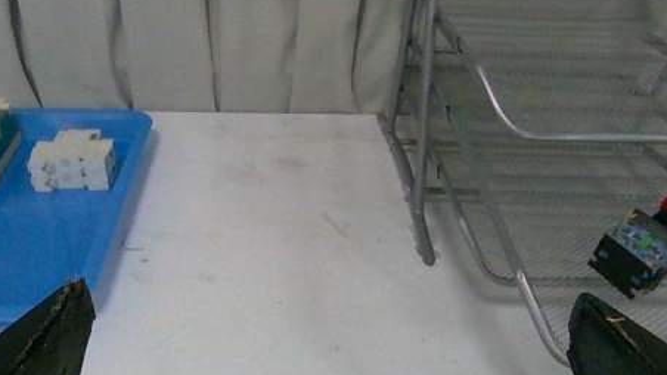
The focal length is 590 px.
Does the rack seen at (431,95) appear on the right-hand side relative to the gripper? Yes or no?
Yes.
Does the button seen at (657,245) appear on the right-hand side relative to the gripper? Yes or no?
Yes.
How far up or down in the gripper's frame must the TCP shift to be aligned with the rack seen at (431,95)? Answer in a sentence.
Go 5.3 inches down.
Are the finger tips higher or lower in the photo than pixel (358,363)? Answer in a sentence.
The finger tips are higher in the photo.
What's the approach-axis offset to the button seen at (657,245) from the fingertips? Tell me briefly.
Around 7.8 inches forward.
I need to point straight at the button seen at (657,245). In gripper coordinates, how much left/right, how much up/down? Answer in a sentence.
Shift 8.8 inches right and 5.8 inches down.
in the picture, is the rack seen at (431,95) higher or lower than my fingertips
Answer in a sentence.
The rack seen at (431,95) is higher in the picture.
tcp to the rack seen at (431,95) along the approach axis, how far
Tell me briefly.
Roughly 15.5 inches ahead of the tips.
